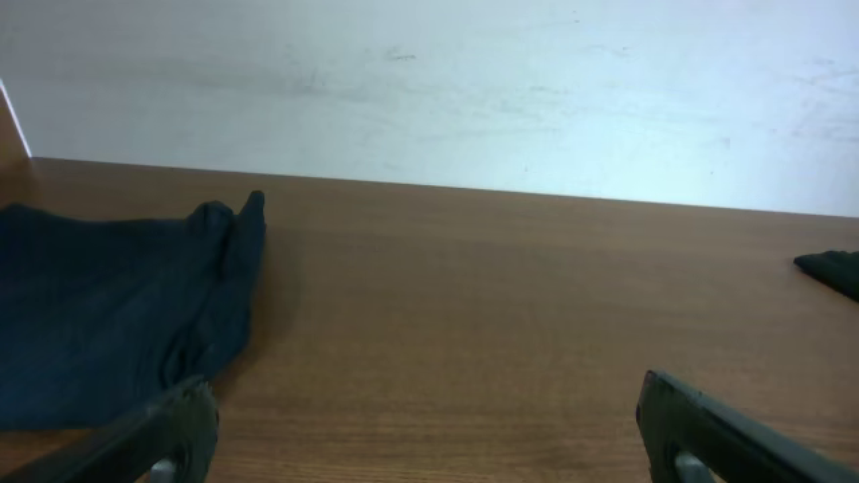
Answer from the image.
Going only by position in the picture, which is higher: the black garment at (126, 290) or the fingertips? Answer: The black garment at (126, 290)
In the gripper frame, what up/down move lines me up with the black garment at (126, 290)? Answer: 10.0 centimetres down
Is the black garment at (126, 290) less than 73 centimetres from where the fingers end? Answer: Yes
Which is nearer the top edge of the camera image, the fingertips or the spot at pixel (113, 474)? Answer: The fingertips
